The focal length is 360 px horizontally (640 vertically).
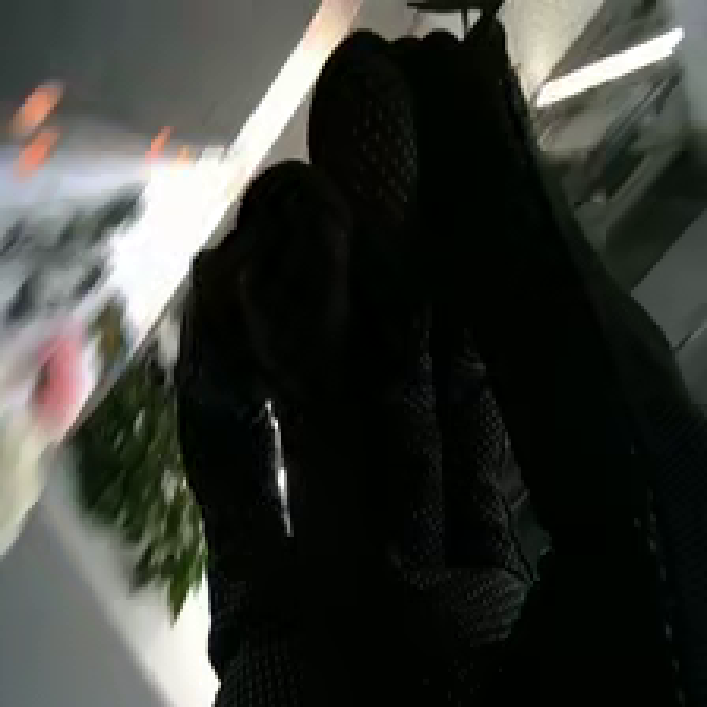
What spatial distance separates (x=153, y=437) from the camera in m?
2.376

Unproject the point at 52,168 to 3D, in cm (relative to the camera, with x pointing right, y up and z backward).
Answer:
(-13.4, 4.5, -15.6)

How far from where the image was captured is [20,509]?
0.849ft

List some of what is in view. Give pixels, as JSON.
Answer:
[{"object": "green leafy sprig", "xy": [143, 481]}]

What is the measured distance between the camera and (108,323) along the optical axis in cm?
30.7

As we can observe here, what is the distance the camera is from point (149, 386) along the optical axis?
2405mm

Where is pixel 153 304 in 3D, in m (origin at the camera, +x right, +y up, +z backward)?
(-0.230, 0.029, -0.401)

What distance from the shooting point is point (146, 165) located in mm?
225

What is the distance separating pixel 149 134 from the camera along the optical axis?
209 millimetres

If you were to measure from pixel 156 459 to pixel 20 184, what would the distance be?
2580mm

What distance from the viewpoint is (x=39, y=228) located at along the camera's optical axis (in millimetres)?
168

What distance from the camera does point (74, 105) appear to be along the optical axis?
0.148m
